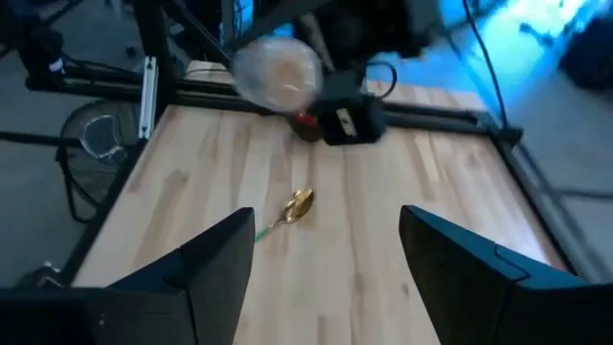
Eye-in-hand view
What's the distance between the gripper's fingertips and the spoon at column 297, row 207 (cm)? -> 40.6
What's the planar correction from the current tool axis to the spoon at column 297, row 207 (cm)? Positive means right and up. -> -2.4, -18.0
